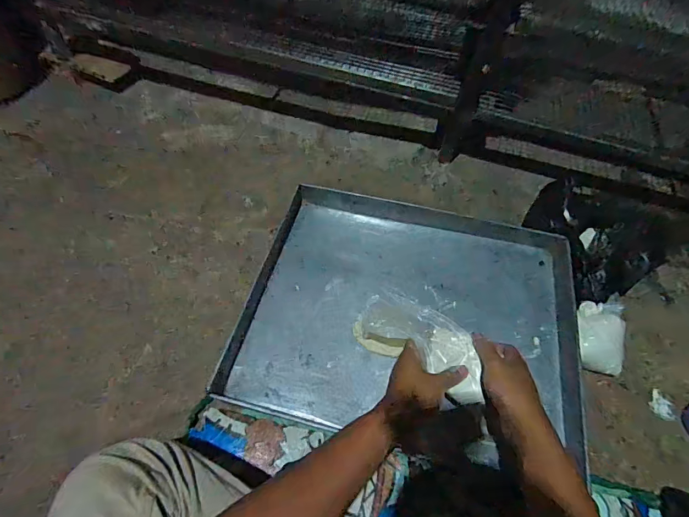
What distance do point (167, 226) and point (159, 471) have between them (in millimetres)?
477

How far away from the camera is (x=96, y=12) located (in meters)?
0.854

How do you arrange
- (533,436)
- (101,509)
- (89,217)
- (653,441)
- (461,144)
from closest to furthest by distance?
(101,509) → (533,436) → (653,441) → (89,217) → (461,144)

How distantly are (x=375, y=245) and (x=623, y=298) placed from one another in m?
0.438

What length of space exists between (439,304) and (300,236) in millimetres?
281

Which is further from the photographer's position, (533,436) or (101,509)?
(533,436)

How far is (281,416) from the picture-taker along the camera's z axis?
532 mm

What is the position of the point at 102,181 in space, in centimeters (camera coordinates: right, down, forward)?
(-49.6, -15.8, 76.0)

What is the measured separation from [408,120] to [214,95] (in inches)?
20.03

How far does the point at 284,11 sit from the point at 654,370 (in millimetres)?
1038

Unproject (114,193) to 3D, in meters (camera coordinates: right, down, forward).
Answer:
(-0.465, -0.132, 0.748)

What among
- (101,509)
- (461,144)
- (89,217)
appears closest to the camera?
(101,509)

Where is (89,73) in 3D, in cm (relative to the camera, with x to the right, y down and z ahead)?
(-63.7, -46.3, 92.7)

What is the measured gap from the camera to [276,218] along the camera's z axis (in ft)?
2.428

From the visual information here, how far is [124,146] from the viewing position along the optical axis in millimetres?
819

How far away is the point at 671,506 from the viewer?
0.494 m

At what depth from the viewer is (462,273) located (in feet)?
2.214

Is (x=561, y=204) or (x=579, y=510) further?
(x=561, y=204)

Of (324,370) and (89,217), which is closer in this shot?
(324,370)

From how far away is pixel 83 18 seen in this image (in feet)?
2.771

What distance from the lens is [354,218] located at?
732 millimetres

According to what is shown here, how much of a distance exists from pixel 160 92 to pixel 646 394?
119.6cm

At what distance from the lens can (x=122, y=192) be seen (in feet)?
2.485
